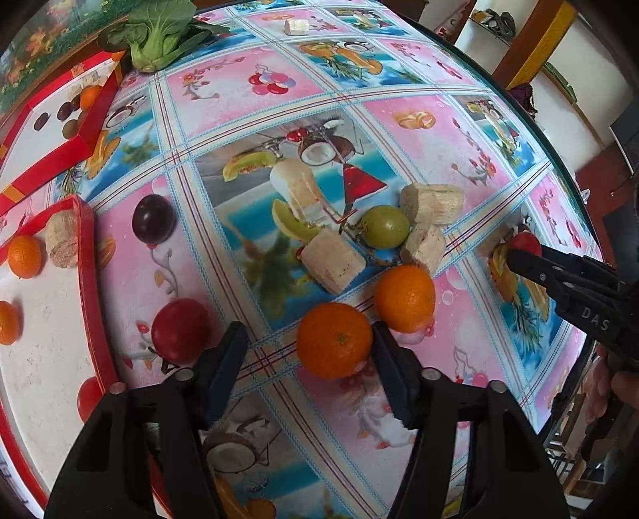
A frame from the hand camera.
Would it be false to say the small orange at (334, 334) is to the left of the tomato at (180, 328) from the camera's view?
yes
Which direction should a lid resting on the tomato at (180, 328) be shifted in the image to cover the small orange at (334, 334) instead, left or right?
right
